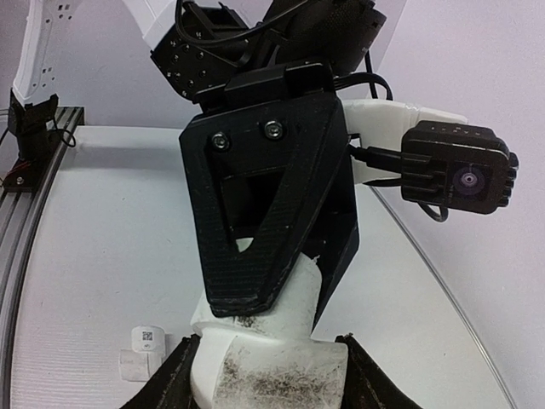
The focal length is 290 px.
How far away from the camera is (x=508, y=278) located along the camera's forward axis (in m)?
0.41

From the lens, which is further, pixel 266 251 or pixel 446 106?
pixel 446 106

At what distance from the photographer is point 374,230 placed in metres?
0.58

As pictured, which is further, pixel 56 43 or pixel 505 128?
pixel 505 128

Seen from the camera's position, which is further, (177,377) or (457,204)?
(457,204)

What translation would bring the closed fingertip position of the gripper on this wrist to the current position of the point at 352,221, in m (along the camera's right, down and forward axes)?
(0.039, -0.043, 0.044)

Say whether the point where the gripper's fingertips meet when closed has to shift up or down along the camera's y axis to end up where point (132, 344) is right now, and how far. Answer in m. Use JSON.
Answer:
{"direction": "down", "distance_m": 0.097}

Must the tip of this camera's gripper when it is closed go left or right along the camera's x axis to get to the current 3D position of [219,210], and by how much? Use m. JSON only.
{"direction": "left", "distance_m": 0.017}

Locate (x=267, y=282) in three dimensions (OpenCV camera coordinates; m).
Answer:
(0.000, 0.020, 0.074)

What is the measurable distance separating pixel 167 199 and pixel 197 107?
0.951ft

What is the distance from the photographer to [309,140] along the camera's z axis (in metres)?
0.10

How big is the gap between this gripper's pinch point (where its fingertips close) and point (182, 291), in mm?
299

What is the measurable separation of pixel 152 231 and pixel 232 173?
353mm

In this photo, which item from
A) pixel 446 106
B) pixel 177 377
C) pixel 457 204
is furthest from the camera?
pixel 446 106

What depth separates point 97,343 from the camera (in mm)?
273

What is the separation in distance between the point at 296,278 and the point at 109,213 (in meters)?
0.42

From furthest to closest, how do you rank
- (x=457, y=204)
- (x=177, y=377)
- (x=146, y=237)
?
(x=146, y=237)
(x=457, y=204)
(x=177, y=377)

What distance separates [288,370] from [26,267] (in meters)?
0.41

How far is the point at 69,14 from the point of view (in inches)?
10.49

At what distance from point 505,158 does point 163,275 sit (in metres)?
0.38

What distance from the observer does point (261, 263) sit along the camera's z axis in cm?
7.8

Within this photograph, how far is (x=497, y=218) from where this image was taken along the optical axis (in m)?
0.44

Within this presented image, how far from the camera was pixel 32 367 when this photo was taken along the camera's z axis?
218 mm

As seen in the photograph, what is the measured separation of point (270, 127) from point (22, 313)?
375 millimetres

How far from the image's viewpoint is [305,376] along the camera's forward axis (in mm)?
62

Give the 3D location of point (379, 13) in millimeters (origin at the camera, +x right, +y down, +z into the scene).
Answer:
(71, -120, 148)

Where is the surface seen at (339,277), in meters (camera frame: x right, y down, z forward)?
(0.032, 0.032, 0.125)
